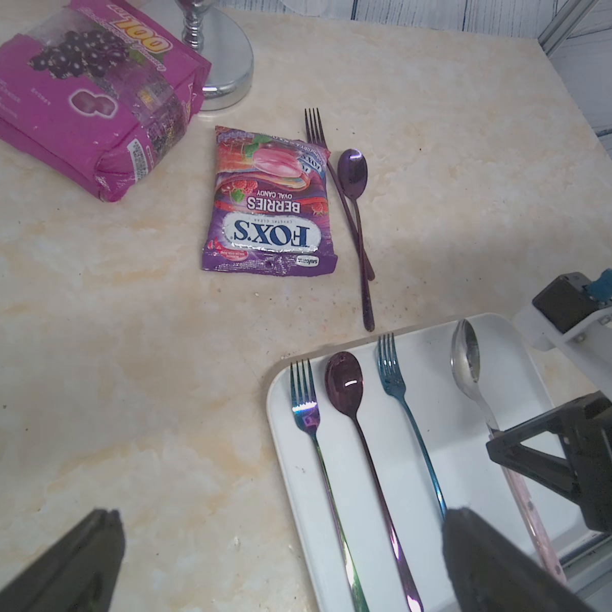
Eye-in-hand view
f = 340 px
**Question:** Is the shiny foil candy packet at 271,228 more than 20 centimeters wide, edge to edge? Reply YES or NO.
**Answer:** NO

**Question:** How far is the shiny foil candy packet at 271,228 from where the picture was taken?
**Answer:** Around 32.4 centimeters

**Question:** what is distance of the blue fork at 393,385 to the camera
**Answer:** Around 32.5 centimeters

